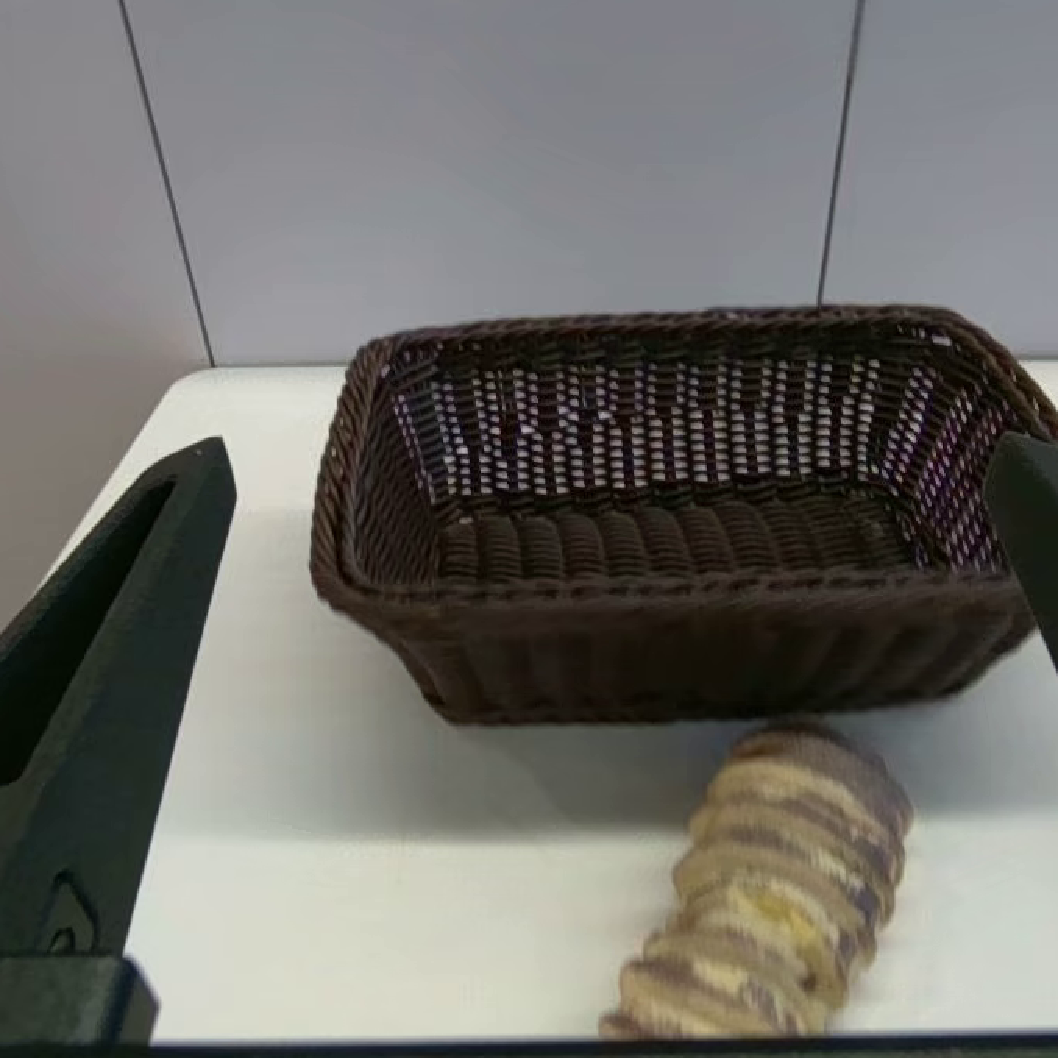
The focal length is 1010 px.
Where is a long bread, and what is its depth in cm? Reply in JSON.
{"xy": [776, 888], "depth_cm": 31.6}
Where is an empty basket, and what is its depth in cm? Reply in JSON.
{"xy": [692, 654], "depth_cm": 37.5}
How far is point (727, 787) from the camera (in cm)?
35.4
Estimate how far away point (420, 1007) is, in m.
0.331
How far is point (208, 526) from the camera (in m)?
0.110
